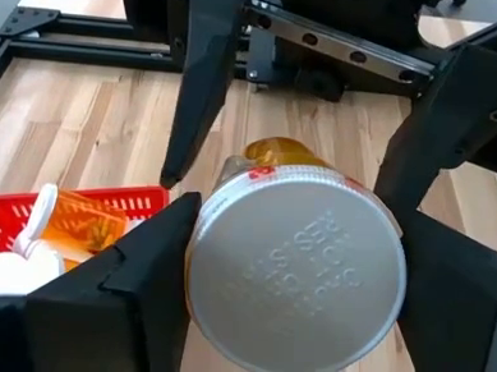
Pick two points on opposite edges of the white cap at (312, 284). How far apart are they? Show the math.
True span: about 4.6 cm
Opposite edges: (200, 209), (386, 333)
Span in pixels = sqrt((386 - 200)^2 + (333 - 209)^2) = 224 px
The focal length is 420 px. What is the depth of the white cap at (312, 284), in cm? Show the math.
Depth = focal length * true span / span in pixels = 420 * 4.6 / 224 = 8.6 cm
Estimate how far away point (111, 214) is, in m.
0.359
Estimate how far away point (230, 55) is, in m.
0.147
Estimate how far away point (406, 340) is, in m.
0.088
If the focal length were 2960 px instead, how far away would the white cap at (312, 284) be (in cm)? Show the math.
Depth = focal length * true span / span in pixels = 2960 * 4.6 / 224 = 60.8 cm
